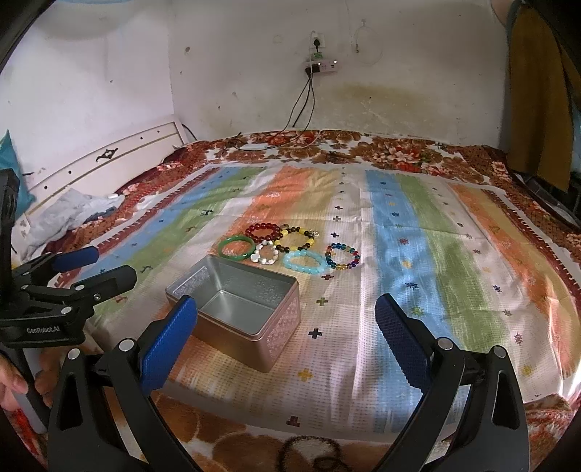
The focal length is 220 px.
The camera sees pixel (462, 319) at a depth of 23.9 cm.
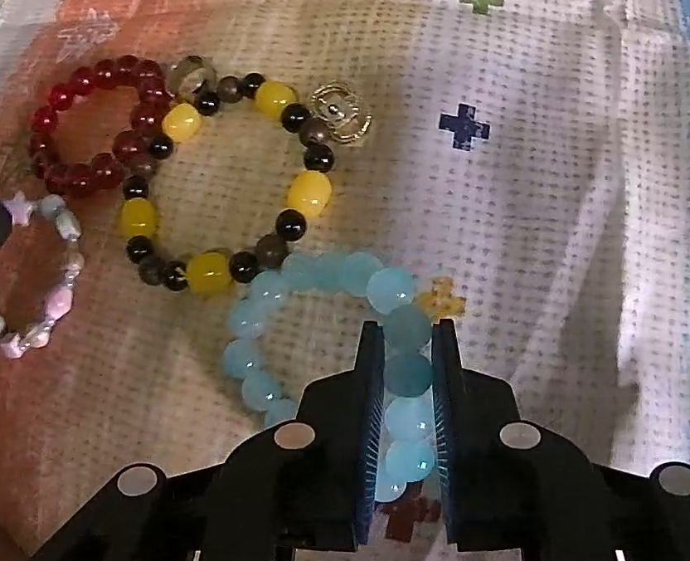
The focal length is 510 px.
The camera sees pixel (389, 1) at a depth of 17.5 cm.
